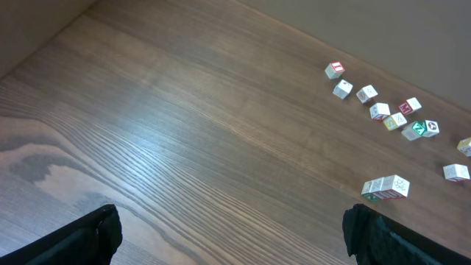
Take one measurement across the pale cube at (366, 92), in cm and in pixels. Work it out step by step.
Actual span ≈ 4.2 cm
Endpoints: (359, 99), (373, 88)
Apparent span = √((373 - 359)² + (99 - 88)²) = 18 px
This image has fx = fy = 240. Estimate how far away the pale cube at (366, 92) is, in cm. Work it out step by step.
Distance from the camera = focal length · actual span / apparent span = 240 · 4.2 / 18 = 56.0 cm
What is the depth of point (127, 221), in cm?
42.3
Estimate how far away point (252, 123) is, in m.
0.537
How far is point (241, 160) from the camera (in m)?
0.496
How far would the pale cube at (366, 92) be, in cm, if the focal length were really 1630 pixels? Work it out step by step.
Distance from the camera = focal length · actual span / apparent span = 1630 · 4.2 / 18 = 380.3 cm
